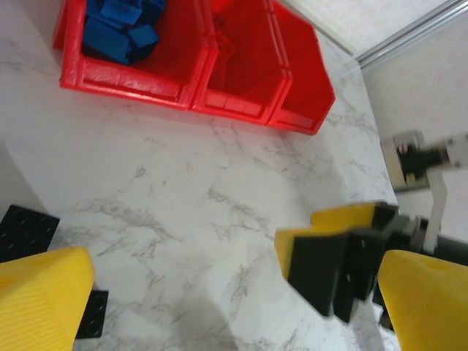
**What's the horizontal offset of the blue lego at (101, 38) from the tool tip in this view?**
Should be 12.3 cm to the left.

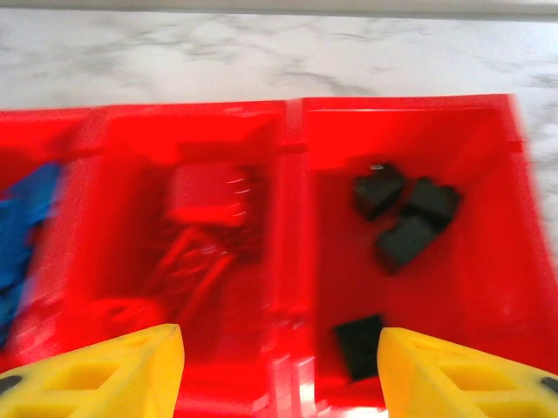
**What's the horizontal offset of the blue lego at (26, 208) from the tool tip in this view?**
Should be 17.2 cm to the left.

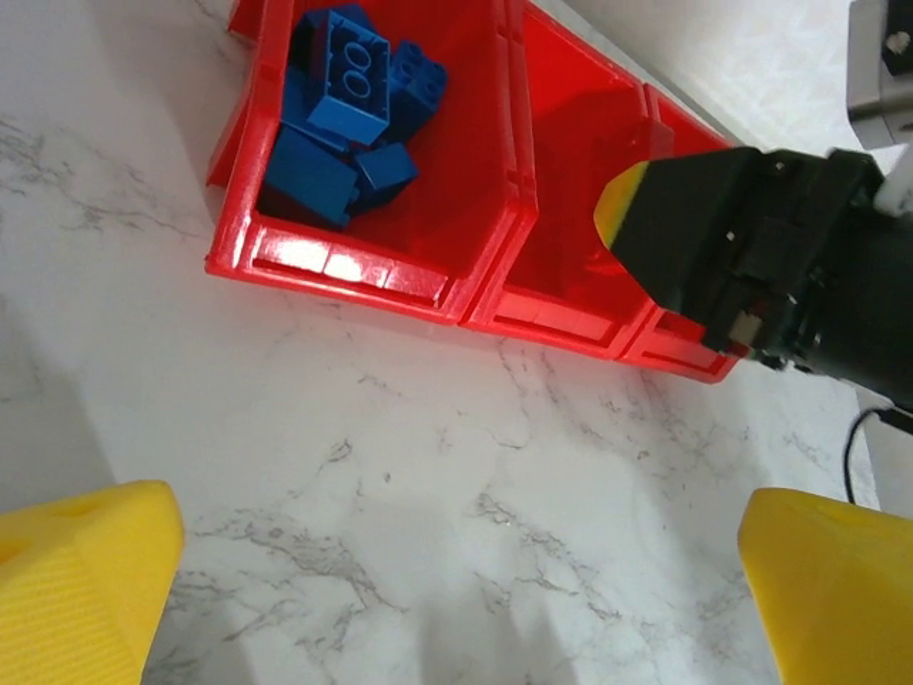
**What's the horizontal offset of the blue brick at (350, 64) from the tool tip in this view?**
Should be 5.1 cm to the left.

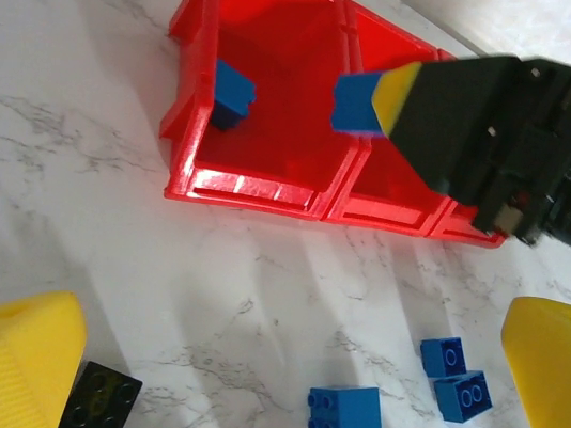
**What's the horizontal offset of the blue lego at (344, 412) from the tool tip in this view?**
Should be 3.4 cm to the right.

